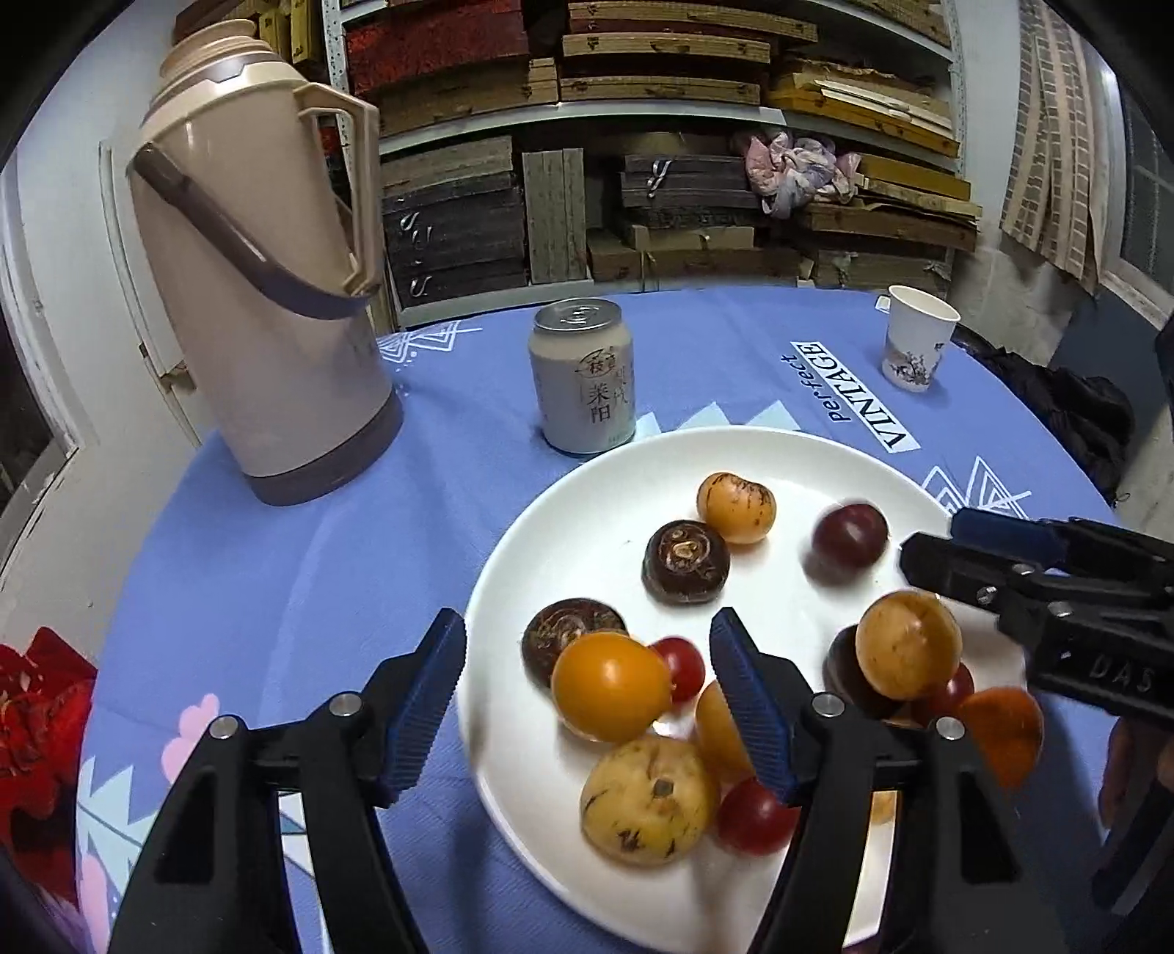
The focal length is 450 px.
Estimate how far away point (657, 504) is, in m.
0.24
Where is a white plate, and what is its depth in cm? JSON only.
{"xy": [778, 463], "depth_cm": 24.5}
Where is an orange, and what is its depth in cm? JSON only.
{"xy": [611, 687], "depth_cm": 13.1}
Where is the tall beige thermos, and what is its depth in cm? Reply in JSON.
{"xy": [272, 294], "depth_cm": 19.4}
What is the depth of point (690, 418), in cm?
32.1
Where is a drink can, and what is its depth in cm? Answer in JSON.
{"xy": [584, 386], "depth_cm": 26.0}
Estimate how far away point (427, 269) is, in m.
1.10
